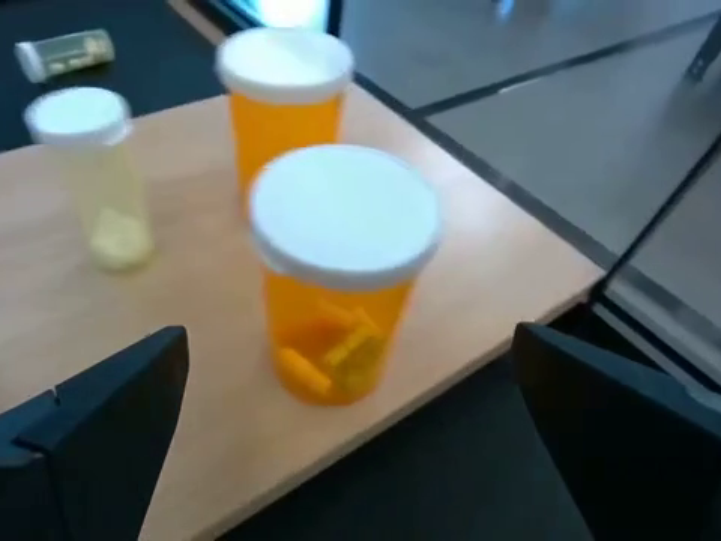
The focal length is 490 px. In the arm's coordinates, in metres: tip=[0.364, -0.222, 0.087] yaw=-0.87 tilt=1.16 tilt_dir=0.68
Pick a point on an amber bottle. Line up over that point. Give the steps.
Amber bottle: at (341, 271)
Going straight down, the gripper lands at: (343, 450)
Offset right in the image ≈ -0.006 m
Offset up in the image ≈ 0.007 m
Image right, in the arm's axes = (cos(yaw), sin(yaw)) = (cos(-0.87), sin(-0.87)) = (0.645, -0.764)
Image up, in the arm's axes = (-sin(yaw), cos(yaw)) = (0.764, 0.645)
Move = offset right · image right + offset up · image up = -0.006 · (0.645, -0.764) + 0.007 · (0.764, 0.645) = (0.001, 0.009) m
New position = tip + move = (0.364, -0.222) + (0.001, 0.009) = (0.365, -0.213) m
Distance to move = √(0.001² + 0.009²) = 0.009 m
Lined up before moving (within 0.02 m)? 0.009 < 0.02, so yes
